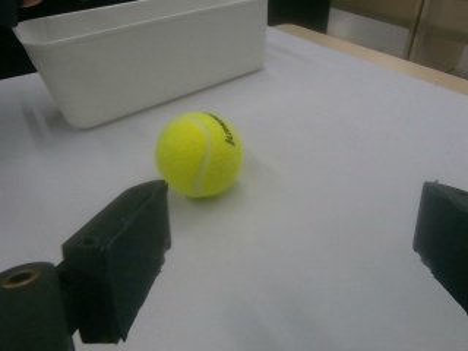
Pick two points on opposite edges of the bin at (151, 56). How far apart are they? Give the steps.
Real size ≈ 26.2 cm
Edge pixels: (41, 77), (265, 36)
Size in pixels = √((265 - 41)² + (77 - 36)²) = 228 px
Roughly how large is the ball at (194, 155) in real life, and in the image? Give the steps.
Real size ≈ 6.4 cm
Edge pixels: (155, 155), (243, 155)
Size in pixels = 243 - 155 = 88 px
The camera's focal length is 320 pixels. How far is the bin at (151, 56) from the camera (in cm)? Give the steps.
Depth = focal length × real size / size in pixels = 320 × 26.2 / 228 = 36.8 cm
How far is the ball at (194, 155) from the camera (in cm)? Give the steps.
Depth = focal length × real size / size in pixels = 320 × 6.4 / 88 = 23.3 cm
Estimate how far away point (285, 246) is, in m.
0.225
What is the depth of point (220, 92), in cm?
40.4
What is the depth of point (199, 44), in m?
0.371
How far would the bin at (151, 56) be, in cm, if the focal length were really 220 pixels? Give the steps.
Depth = focal length × real size / size in pixels = 220 × 26.2 / 228 = 25.3 cm
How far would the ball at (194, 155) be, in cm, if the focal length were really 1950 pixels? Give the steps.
Depth = focal length × real size / size in pixels = 1950 × 6.4 / 88 = 141.8 cm
